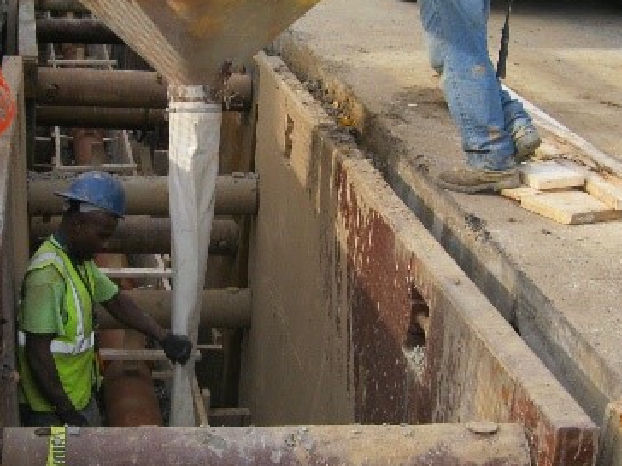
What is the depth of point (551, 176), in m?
4.863
